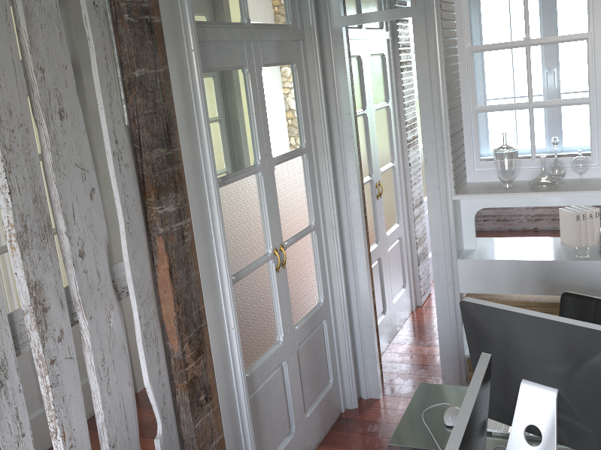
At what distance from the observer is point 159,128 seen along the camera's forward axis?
224cm

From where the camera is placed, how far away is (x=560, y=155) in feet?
11.6

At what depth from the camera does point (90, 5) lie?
2.01 metres

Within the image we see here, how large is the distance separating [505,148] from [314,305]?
1.29 meters

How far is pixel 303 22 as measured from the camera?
3.39 m

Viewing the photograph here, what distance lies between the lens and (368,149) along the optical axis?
4.36 metres

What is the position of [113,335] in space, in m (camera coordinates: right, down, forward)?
(-0.58, 0.34, 2.10)

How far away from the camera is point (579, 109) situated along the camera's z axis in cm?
342

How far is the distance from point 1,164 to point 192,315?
0.93m

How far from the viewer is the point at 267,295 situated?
3.06 meters

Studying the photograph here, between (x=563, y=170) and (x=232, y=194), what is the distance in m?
1.74

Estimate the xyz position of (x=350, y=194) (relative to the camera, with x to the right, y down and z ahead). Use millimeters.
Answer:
(276, -167, 3685)

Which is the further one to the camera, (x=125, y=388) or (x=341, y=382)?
(x=341, y=382)

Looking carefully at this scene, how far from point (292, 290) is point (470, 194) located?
104 cm

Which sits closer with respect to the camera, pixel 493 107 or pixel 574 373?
pixel 574 373

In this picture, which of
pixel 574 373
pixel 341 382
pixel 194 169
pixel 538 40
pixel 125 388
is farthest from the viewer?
pixel 341 382

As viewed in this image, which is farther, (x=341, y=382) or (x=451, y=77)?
(x=341, y=382)

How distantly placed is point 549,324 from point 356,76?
8.95 ft

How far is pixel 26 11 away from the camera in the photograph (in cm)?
179

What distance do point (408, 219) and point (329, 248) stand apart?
1.62 meters

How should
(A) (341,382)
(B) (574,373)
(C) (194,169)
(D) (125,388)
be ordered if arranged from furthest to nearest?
(A) (341,382) → (C) (194,169) → (D) (125,388) → (B) (574,373)

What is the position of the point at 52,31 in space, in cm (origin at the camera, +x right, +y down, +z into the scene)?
(-70, -54, 187)

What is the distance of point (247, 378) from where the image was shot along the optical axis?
286 centimetres
